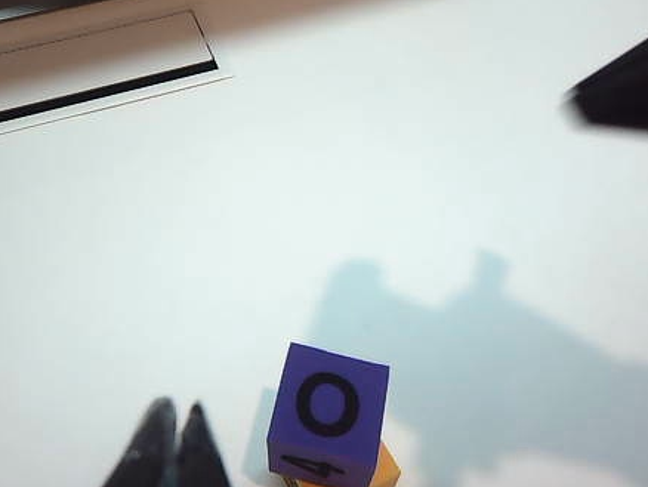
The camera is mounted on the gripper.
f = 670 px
The lateral shift required before the jaws line up with the purple block at x=323, y=440 is 0.044 metres to the right.
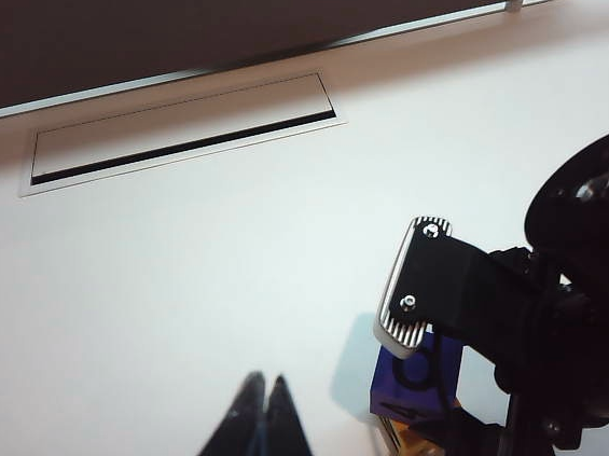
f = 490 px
The lateral shift required before the jaws line up with the purple block at x=403, y=386 is 0.064 metres to the right.
